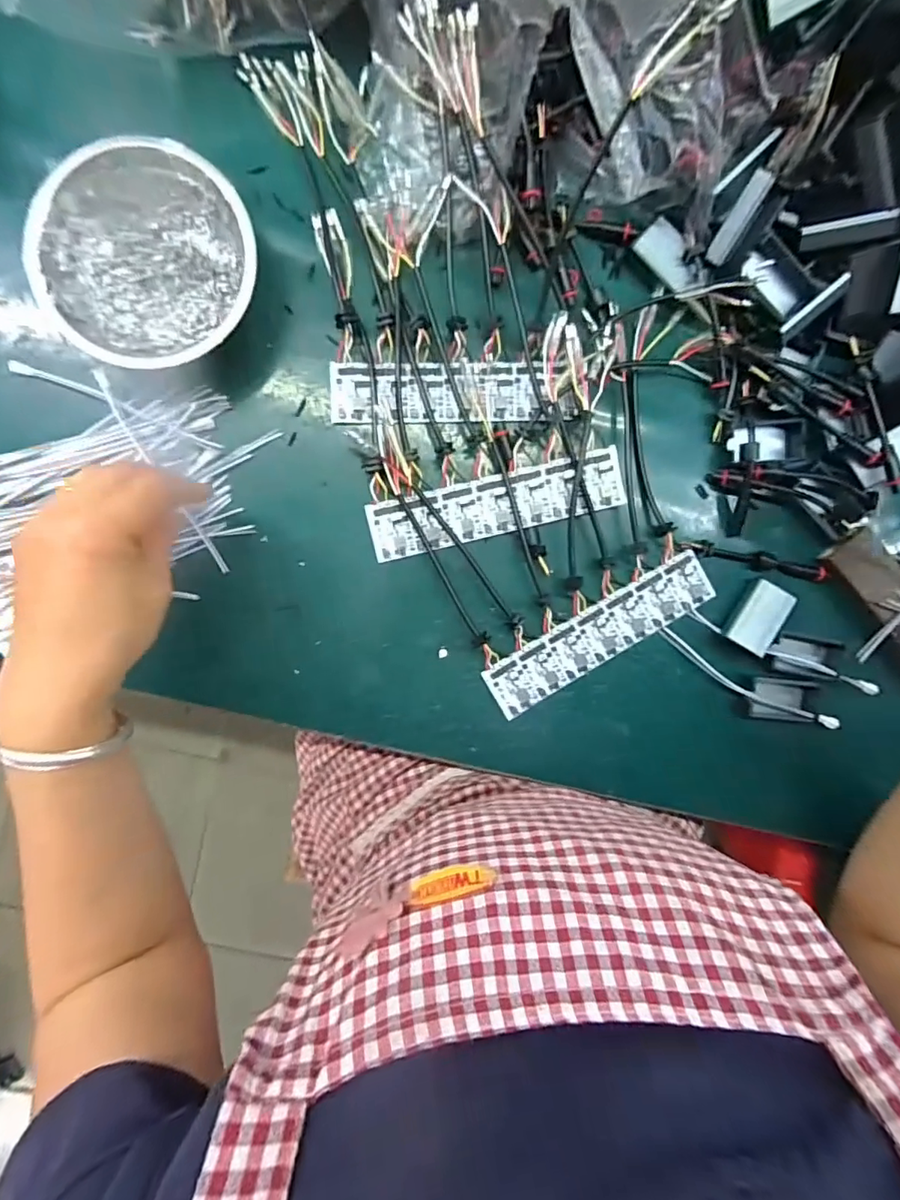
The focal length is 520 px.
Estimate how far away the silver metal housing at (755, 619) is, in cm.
36.8
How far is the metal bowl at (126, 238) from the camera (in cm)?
32.1
